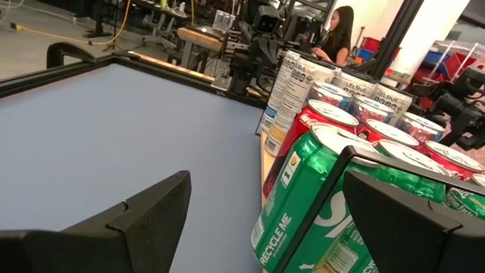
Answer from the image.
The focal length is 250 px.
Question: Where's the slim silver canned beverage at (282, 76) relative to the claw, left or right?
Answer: right

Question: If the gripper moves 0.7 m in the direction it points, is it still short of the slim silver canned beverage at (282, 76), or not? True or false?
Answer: false

